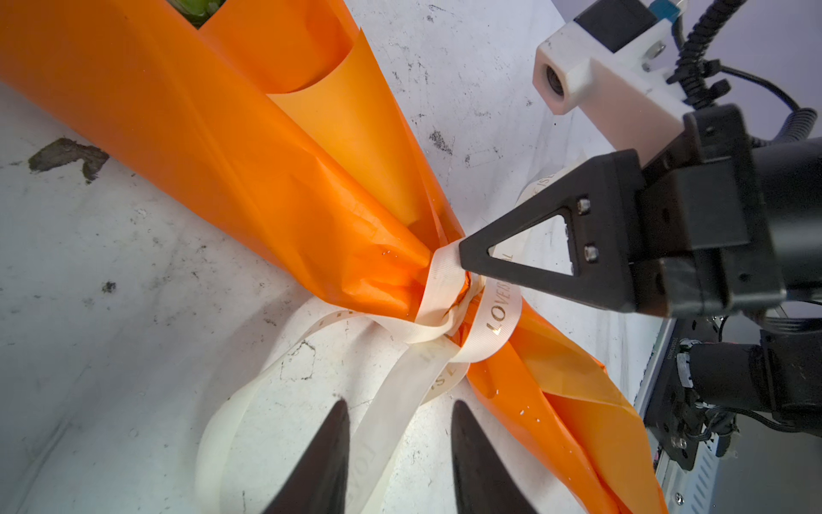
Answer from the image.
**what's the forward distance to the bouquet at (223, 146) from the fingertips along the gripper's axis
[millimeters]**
71 mm

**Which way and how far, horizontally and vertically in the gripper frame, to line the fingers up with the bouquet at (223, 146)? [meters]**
0.076 m to the left, then 0.070 m up

